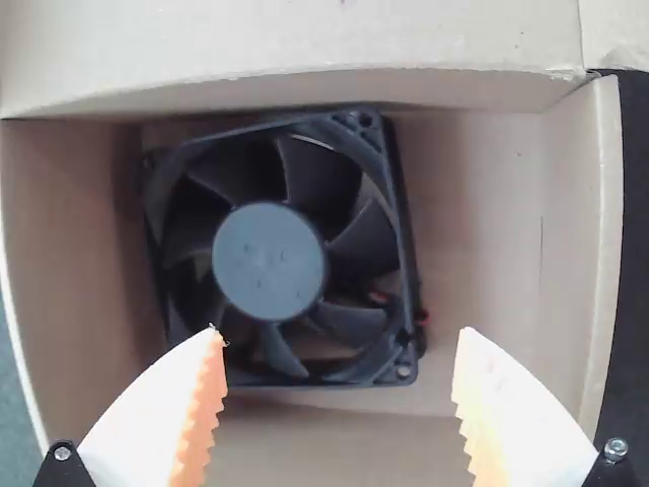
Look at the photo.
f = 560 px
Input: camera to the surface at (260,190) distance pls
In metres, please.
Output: About 0.213 m
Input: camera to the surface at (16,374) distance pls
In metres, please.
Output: About 0.286 m
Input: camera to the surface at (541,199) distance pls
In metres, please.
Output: About 0.201 m
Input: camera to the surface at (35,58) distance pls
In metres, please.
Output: About 0.143 m
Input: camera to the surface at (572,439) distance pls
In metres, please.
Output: About 0.100 m
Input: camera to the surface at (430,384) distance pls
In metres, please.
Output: About 0.228 m
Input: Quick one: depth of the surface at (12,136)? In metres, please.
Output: About 0.150 m
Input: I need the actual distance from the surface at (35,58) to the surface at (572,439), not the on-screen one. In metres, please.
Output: About 0.181 m
